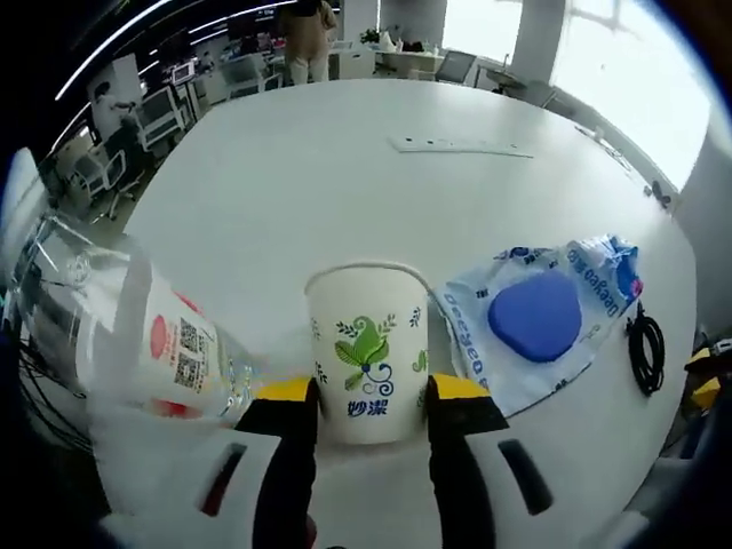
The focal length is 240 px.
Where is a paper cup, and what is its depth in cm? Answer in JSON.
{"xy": [367, 308], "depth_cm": 9.6}
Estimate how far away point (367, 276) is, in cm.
9.9
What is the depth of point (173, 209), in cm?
23.5
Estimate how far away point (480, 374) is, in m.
0.131
